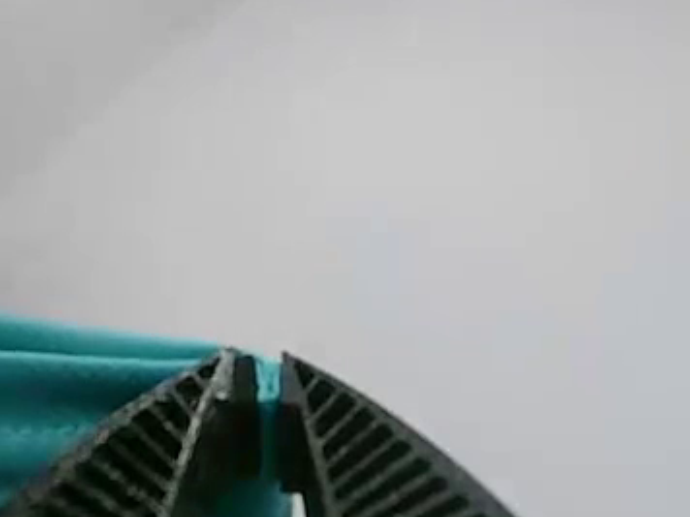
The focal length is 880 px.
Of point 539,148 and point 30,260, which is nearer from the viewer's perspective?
point 539,148

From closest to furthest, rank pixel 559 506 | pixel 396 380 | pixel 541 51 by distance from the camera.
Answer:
pixel 559 506 < pixel 396 380 < pixel 541 51

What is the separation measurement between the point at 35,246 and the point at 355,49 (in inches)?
12.22

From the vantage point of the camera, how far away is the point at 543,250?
1.473 ft

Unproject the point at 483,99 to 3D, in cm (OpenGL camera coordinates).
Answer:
(8.6, 9.8, -54.3)

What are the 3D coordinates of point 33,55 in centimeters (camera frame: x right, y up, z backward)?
(-31.4, 20.6, -87.4)

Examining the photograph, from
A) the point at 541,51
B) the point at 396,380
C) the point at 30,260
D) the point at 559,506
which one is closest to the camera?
the point at 559,506

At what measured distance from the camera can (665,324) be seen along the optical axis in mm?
389

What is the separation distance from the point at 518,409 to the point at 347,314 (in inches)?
5.01

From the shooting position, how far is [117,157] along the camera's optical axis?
730 millimetres

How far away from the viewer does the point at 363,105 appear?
23.72 inches

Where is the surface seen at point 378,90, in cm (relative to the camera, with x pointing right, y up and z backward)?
(2.3, 11.6, -60.4)

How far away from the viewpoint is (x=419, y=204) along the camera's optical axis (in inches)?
20.35

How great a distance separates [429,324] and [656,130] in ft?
0.503

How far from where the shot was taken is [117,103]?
0.783 m

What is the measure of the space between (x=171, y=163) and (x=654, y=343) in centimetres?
41.7

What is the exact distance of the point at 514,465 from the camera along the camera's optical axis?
388 mm

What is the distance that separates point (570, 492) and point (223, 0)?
0.580 m

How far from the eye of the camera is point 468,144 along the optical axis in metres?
0.526

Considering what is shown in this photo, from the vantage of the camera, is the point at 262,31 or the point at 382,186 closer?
the point at 382,186

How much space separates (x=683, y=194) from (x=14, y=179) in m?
0.594

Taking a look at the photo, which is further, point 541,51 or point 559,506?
point 541,51

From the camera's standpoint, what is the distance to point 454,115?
0.548m
